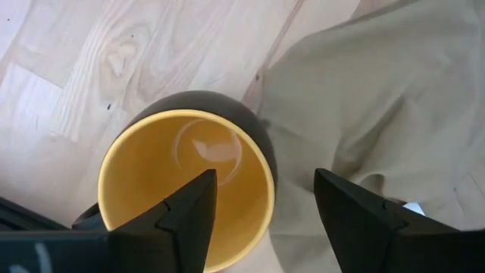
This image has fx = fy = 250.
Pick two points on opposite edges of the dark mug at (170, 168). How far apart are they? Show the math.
Physical size ≈ 7.8 cm
Edge pixels: (109, 148), (273, 203)
Size in the image = sqrt((273 - 109)^2 + (203 - 148)^2) = 173 px
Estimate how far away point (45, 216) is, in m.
0.229
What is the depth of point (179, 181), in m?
0.193
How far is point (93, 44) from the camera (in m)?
0.205
